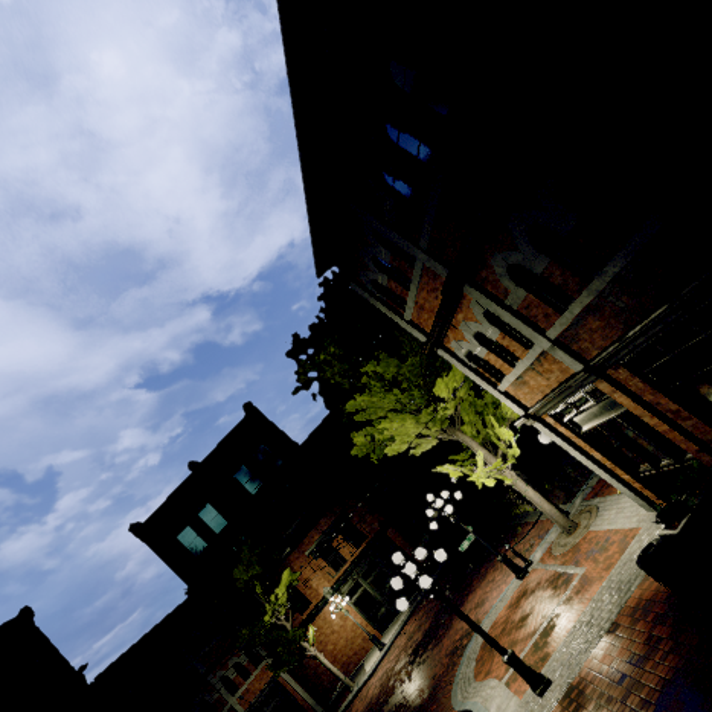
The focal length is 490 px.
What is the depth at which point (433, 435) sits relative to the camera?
14445mm

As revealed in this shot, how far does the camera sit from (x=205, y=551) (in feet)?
92.8

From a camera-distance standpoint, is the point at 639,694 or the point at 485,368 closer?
the point at 639,694

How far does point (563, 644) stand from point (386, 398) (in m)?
6.92

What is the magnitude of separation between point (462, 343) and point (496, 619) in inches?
345

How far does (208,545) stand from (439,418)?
20973 mm

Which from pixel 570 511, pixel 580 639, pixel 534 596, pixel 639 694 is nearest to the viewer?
pixel 639 694

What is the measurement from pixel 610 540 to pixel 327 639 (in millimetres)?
20675

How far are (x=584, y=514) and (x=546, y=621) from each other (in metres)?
4.07

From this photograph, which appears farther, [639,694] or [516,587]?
[516,587]

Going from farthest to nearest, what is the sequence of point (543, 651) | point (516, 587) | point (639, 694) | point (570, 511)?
point (570, 511), point (516, 587), point (543, 651), point (639, 694)

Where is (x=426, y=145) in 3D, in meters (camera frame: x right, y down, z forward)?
(1.05, -3.15, 7.86)

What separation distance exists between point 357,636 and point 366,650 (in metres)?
0.88

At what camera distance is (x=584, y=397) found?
988cm

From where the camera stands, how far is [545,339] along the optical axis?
345 inches

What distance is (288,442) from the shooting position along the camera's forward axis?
100 feet

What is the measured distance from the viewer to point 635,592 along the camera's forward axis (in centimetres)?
888

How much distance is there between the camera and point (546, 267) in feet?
25.3

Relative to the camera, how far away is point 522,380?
10.7 meters

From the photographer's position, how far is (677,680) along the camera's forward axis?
21.1 feet

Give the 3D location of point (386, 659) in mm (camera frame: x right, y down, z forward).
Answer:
(1494, 14714, 22274)

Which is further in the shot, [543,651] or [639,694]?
[543,651]

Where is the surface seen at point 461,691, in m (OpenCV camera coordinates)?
(2.80, 8.90, 12.18)
